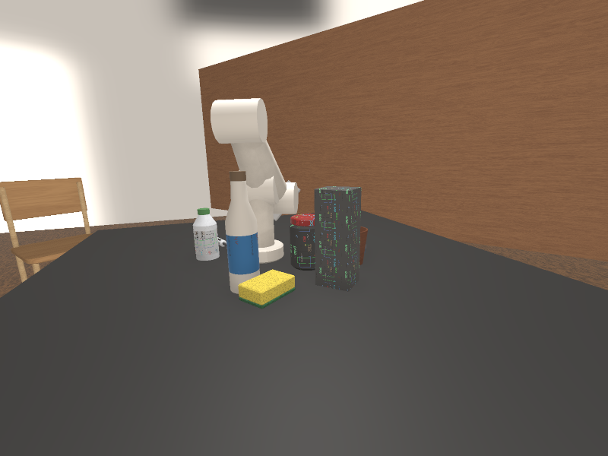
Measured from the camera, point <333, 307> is 524 mm away.
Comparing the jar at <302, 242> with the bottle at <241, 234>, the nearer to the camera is the bottle.
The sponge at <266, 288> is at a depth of 531 mm.
